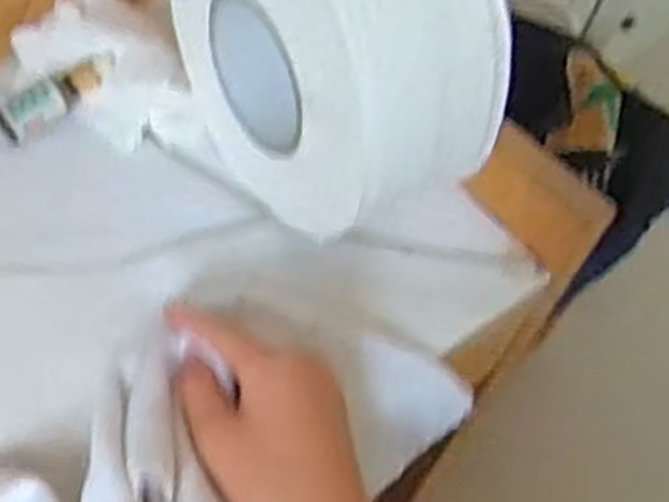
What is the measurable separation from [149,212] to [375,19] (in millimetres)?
239

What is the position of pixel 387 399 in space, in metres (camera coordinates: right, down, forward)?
(0.028, 0.085, 0.503)

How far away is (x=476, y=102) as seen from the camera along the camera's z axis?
474 millimetres

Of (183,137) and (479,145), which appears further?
(183,137)

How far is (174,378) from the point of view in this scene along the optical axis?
0.45m

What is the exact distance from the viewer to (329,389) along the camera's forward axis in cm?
43.6

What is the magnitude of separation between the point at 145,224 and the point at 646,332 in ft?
3.71

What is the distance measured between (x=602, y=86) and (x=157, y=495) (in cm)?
72.6

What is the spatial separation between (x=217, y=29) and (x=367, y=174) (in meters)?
0.15

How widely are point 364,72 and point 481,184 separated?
17.2cm

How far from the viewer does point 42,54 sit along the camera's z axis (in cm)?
61.0

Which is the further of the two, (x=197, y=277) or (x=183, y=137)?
(x=183, y=137)

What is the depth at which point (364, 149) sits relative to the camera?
445 millimetres

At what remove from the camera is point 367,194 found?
46.5 centimetres

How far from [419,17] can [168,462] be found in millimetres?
243

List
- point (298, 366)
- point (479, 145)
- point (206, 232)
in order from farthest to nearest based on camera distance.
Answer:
point (206, 232) > point (479, 145) > point (298, 366)

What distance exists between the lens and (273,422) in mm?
416

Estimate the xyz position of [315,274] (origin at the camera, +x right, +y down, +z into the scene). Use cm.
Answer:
(-1.4, 1.4, 54.3)

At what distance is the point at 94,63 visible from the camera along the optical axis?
0.59 m

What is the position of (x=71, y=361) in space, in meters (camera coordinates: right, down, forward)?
(-0.148, 0.063, 0.464)

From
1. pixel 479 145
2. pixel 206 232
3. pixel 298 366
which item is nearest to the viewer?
pixel 298 366

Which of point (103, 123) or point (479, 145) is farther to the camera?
point (103, 123)

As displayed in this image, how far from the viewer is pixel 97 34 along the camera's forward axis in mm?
609
